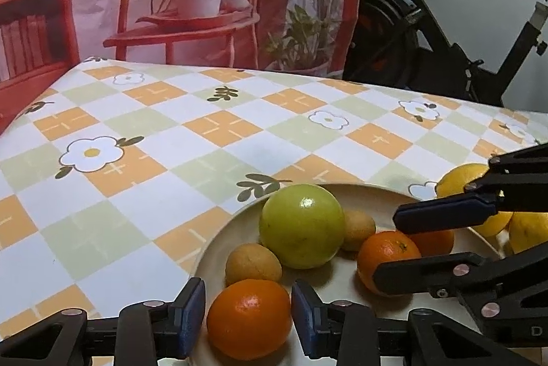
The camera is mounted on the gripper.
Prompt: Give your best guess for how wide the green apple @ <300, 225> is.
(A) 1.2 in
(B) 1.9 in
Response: (B)

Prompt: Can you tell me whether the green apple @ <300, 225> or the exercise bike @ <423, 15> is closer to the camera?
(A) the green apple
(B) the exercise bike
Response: (A)

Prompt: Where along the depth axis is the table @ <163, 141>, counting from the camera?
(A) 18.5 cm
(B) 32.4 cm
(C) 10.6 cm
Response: (B)

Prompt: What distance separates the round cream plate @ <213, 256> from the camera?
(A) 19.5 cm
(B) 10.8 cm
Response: (A)

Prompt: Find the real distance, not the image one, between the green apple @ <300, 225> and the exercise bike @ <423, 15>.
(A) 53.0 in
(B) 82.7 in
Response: (A)

